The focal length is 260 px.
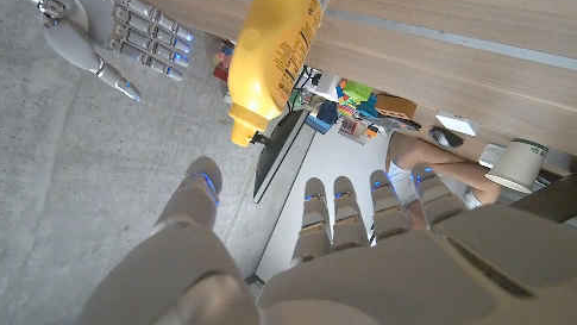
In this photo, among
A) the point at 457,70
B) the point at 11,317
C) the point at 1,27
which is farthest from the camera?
the point at 11,317

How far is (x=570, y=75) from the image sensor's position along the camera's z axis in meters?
0.284

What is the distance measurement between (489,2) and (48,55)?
98.0 centimetres

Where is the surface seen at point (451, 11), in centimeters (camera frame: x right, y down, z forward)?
(15.5, -13.2, 27.2)

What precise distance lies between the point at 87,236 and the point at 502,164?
1.362 meters

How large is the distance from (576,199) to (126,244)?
1.517 meters

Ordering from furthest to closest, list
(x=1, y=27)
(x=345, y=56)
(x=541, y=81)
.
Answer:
(x=1, y=27)
(x=345, y=56)
(x=541, y=81)

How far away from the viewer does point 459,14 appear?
0.893ft

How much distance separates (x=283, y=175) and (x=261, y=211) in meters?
0.346

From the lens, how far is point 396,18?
0.323 metres

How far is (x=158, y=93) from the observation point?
1.039 m

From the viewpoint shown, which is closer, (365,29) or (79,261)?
(365,29)

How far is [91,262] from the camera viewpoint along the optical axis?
1054mm

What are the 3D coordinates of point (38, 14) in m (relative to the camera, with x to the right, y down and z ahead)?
(-0.657, -0.354, 0.679)

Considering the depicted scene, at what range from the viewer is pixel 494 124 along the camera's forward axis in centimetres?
49.0

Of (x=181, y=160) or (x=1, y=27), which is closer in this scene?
(x=1, y=27)

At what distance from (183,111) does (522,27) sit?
1.141 metres

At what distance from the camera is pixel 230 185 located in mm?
1689

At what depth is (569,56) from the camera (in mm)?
261

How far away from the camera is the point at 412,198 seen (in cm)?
129.7

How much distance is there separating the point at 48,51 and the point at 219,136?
78.2cm

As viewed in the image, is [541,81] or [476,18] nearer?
[476,18]

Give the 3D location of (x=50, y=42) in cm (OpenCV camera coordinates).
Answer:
(-29.7, -13.7, 32.2)
